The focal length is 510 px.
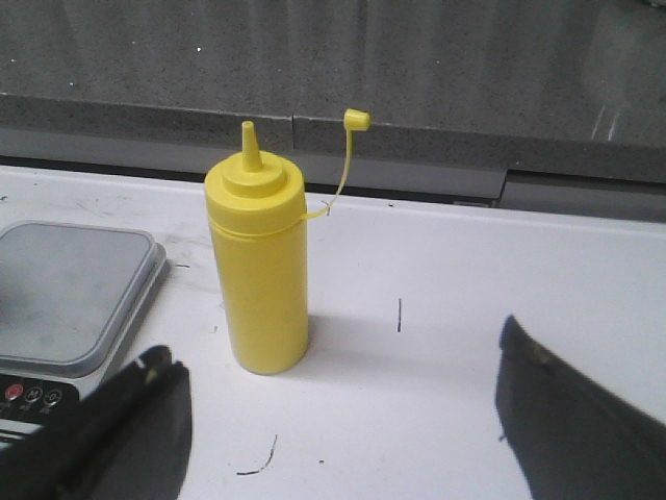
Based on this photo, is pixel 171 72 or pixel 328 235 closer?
pixel 328 235

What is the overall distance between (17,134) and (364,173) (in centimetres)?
39.2

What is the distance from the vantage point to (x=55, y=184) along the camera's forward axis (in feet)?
1.907

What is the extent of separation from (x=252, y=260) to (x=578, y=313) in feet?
0.991

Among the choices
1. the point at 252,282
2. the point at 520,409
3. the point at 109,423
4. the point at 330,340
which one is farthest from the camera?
the point at 330,340

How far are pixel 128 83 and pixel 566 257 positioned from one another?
0.490 metres

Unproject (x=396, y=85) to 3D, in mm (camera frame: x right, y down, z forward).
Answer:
(74, -169, 570)

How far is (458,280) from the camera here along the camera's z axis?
47.8 cm

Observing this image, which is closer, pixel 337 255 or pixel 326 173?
pixel 337 255

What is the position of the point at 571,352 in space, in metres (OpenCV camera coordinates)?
(0.196, 0.093, 0.420)

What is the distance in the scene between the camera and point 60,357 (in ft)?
1.192

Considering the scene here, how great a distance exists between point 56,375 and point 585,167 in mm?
490

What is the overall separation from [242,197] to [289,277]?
6.8cm

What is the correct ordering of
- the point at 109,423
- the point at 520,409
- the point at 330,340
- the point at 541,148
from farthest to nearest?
1. the point at 541,148
2. the point at 330,340
3. the point at 520,409
4. the point at 109,423

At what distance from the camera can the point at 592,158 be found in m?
0.493

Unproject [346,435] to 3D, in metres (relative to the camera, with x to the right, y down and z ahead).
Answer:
(0.011, 0.139, 0.361)

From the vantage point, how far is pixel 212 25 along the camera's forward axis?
0.704 m

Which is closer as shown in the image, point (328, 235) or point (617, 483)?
point (617, 483)

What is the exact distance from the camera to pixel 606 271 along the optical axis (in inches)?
19.29

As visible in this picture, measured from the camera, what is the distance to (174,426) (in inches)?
3.44

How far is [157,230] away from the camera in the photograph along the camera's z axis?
1.724 feet

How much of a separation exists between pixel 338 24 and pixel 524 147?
1.156 ft

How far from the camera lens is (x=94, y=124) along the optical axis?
54.9cm
